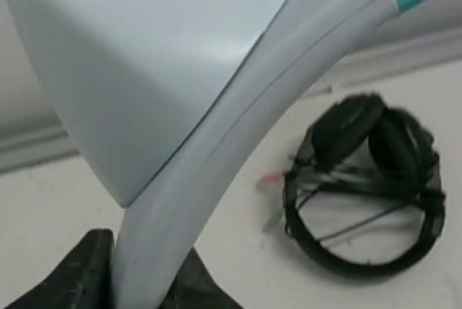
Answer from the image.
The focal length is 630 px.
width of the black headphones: 15 cm
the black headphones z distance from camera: 62 cm
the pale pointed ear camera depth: 10 cm
